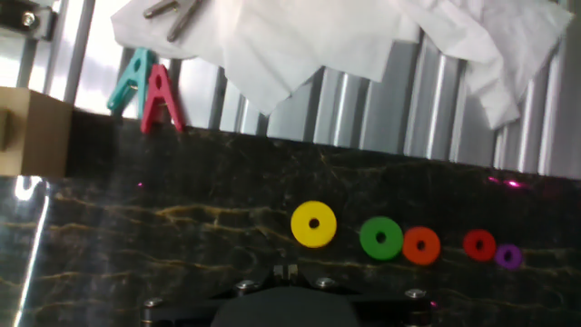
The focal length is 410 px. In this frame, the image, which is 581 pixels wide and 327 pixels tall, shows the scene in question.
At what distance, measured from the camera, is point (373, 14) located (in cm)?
34.8

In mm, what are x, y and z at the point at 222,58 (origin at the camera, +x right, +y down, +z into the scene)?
(-59, -84, 341)

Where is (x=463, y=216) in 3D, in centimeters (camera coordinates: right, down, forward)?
(14.1, 4.7, 34.2)

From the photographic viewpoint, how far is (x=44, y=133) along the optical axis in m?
0.297

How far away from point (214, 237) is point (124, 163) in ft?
0.310

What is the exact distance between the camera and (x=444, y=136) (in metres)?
0.347

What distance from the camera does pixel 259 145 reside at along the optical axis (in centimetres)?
34.0

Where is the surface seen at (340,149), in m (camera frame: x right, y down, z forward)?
(0.040, -0.009, 0.342)

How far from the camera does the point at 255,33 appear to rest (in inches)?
13.46

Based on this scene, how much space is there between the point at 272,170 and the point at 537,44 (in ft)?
0.826

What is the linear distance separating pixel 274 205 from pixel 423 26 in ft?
0.638

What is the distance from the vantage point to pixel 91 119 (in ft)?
1.102

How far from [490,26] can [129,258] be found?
0.357 meters

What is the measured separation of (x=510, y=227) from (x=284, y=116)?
0.210 metres

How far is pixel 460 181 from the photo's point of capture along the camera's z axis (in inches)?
13.56

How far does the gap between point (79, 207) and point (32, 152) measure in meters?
0.065

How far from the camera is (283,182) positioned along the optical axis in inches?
13.34

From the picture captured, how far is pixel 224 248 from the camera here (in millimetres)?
333
